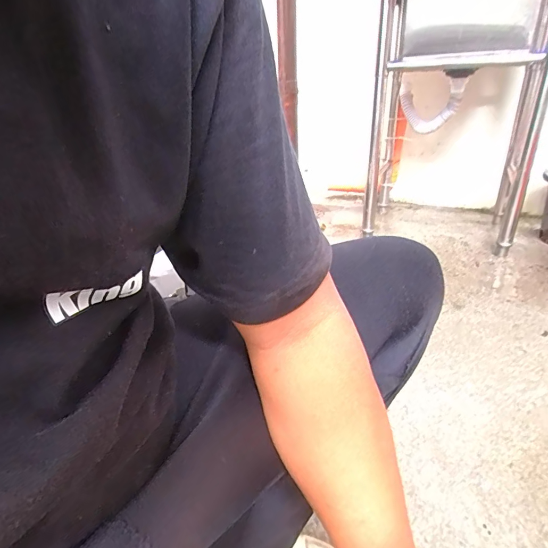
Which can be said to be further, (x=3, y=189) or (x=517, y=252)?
(x=517, y=252)

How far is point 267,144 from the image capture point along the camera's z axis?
0.750 feet

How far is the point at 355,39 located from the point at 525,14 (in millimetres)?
468

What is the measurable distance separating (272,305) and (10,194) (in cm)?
15.9

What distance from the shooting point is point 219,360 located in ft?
1.08

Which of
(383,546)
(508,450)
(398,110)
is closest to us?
(383,546)

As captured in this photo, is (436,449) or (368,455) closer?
(368,455)

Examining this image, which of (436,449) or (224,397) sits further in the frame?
(436,449)

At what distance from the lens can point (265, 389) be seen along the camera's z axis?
1.009 feet

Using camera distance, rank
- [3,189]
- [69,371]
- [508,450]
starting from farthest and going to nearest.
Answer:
[508,450], [69,371], [3,189]

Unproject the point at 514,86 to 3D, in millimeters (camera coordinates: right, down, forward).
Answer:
(842, -654, 1375)

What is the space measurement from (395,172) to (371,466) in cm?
150.4

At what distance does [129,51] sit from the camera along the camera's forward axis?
16.8 centimetres

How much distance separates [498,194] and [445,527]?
1.40m

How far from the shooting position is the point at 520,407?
0.68m

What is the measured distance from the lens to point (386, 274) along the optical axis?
41.8 centimetres

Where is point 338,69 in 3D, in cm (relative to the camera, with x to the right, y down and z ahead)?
(22.3, -71.2, 136.8)

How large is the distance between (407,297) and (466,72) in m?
1.16

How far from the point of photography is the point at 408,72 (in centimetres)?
142.9

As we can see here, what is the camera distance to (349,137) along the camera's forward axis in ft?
4.42

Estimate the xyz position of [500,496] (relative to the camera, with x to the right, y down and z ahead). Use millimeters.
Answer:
(313, 306, 542)

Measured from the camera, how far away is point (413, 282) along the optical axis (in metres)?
0.42

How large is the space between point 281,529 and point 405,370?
0.21 metres
